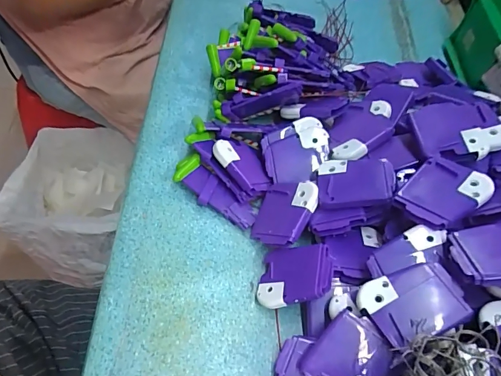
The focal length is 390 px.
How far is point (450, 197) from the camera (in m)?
0.294
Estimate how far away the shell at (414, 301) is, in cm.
27.2
